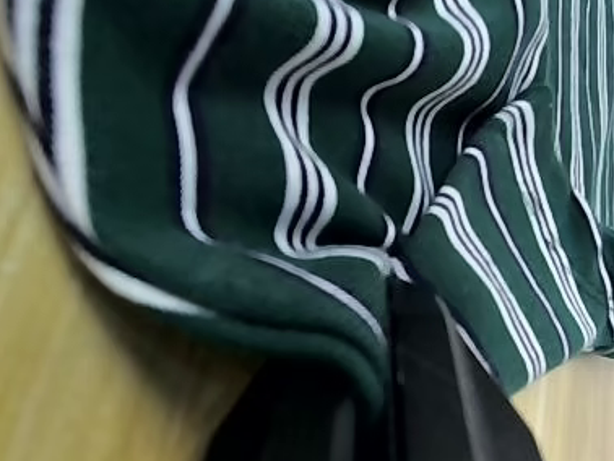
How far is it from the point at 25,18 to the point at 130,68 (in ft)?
0.04

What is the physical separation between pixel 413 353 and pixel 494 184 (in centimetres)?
7.6

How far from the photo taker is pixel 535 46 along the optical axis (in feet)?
0.50

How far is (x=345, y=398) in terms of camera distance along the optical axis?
0.07 meters

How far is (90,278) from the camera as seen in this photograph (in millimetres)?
75

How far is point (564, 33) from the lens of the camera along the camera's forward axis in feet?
0.62

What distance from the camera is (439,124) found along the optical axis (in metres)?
0.12

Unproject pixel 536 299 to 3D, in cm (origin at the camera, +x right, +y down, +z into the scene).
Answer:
(6.6, 2.0, 13.9)

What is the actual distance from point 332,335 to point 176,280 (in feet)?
0.08

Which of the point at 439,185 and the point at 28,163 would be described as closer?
the point at 28,163

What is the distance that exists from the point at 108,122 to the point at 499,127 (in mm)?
100

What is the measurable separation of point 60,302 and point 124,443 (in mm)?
24

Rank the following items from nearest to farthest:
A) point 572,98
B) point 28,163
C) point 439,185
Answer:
point 28,163, point 439,185, point 572,98

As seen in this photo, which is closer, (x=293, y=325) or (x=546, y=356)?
(x=293, y=325)

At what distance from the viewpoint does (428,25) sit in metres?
0.11

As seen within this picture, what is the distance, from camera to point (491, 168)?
12.8 centimetres

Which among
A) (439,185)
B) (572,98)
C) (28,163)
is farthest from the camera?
(572,98)

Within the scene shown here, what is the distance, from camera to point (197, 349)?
0.265ft

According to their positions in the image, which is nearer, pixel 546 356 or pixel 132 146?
pixel 132 146

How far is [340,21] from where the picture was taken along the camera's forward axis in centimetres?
8.8

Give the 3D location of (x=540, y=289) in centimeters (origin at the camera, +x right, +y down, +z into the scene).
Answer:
(6.8, 1.7, 14.1)

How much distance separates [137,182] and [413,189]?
6.1 cm

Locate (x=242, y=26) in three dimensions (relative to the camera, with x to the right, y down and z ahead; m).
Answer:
(-0.010, -0.032, 0.081)
